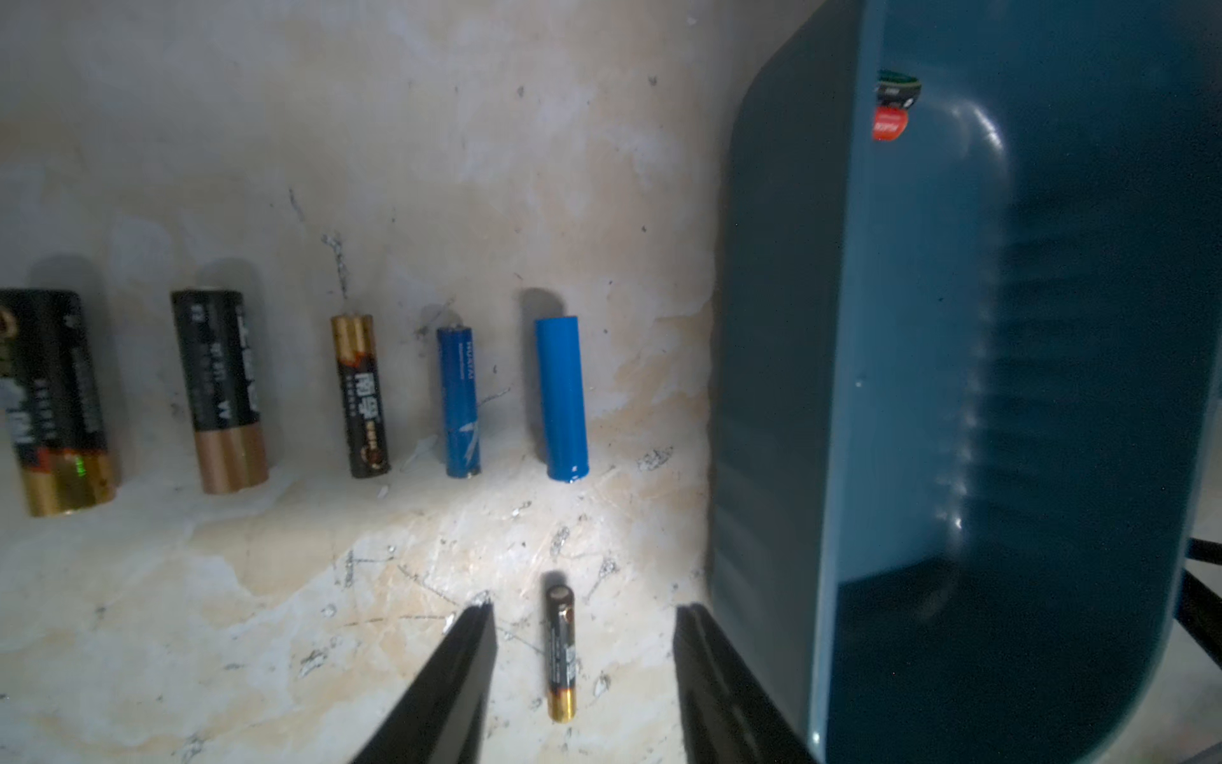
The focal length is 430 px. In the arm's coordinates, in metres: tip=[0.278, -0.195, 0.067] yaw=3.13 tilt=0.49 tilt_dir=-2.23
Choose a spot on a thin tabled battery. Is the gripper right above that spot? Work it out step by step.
Thin tabled battery: pixel (210, 311)
Spot straight below the gripper: (547, 525)
Offset right in the picture ~ -0.084 m
Offset up in the picture ~ 0.066 m
Picture right, in the arm's axes = (cos(yaw), sin(yaw)) = (cos(3.13), sin(3.13)) = (-1.000, 0.012)
Picture up, in the arm's axes = (-sin(yaw), cos(yaw)) = (-0.012, -1.000)
Move = offset right * picture right + offset up * picture up = -0.084 * (-1.000, 0.012) + 0.066 * (-0.012, -1.000) = (0.083, -0.067) m
New position = tip + move = (0.278, -0.195) + (0.083, -0.067) = (0.361, -0.262) m
Length of the move = sqrt(0.083**2 + (-0.067)**2) = 0.107 m
Lined up (within 0.02 m)? 0.107 >= 0.02, so no
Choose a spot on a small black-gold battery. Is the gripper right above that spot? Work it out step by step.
Small black-gold battery: pixel (562, 640)
Spot straight below the gripper: (547, 525)
Offset right in the picture ~ 0.003 m
Offset up in the picture ~ -0.035 m
Picture right, in the arm's axes = (cos(yaw), sin(yaw)) = (cos(3.13), sin(3.13)) = (-1.000, 0.012)
Picture up, in the arm's axes = (-sin(yaw), cos(yaw)) = (-0.012, -1.000)
Move = offset right * picture right + offset up * picture up = 0.003 * (-1.000, 0.012) + (-0.035) * (-0.012, -1.000) = (-0.003, 0.035) m
New position = tip + move = (0.278, -0.195) + (-0.003, 0.035) = (0.275, -0.160) m
Length of the move = sqrt((-0.003)**2 + 0.035**2) = 0.035 m
Lined up (within 0.02 m)? 0.035 >= 0.02, so no
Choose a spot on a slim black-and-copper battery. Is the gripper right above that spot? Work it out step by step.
Slim black-and-copper battery: pixel (350, 327)
Spot straight below the gripper: (547, 525)
Offset right in the picture ~ -0.055 m
Offset up in the picture ~ 0.063 m
Picture right, in the arm's axes = (cos(yaw), sin(yaw)) = (cos(3.13), sin(3.13)) = (-1.000, 0.012)
Picture up, in the arm's axes = (-sin(yaw), cos(yaw)) = (-0.012, -1.000)
Move = offset right * picture right + offset up * picture up = -0.055 * (-1.000, 0.012) + 0.063 * (-0.012, -1.000) = (0.054, -0.064) m
New position = tip + move = (0.278, -0.195) + (0.054, -0.064) = (0.332, -0.259) m
Length of the move = sqrt(0.054**2 + (-0.064)**2) = 0.084 m
Lined up (within 0.02 m)? 0.084 >= 0.02, so no
